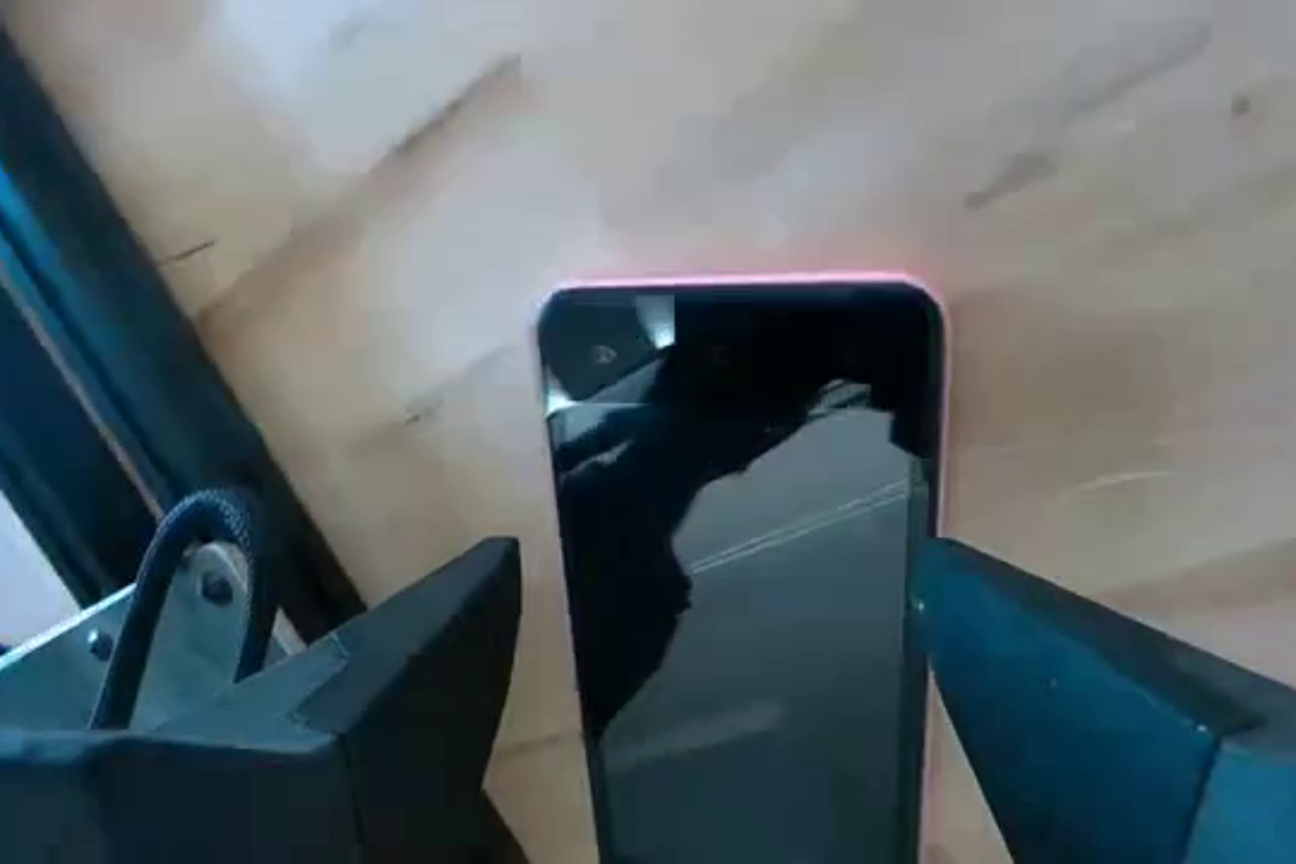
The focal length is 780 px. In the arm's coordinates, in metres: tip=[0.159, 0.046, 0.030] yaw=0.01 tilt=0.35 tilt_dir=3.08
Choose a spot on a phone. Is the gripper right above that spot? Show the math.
Phone: at (738, 502)
Where the gripper would land: (752, 505)
Offset right in the picture ≈ -0.003 m
Offset up in the picture ≈ 0.000 m
Picture right, in the arm's axes = (cos(yaw), sin(yaw)) = (cos(0.01), sin(0.01)) = (1.000, 0.010)
Picture up, in the arm's axes = (-sin(yaw), cos(yaw)) = (-0.010, 1.000)
Move = offset right × picture right + offset up × picture up = -0.003 × (1.000, 0.010) + 0.000 × (-0.010, 1.000) = (-0.003, 0.000) m
Goal = tip + move = (0.159, 0.046) + (-0.003, 0.000) = (0.156, 0.046) m
Length of the move = √((-0.003)² + 0.000²) = 0.003 m
Lined up (within 0.02 m)? 0.003 < 0.02, so yes
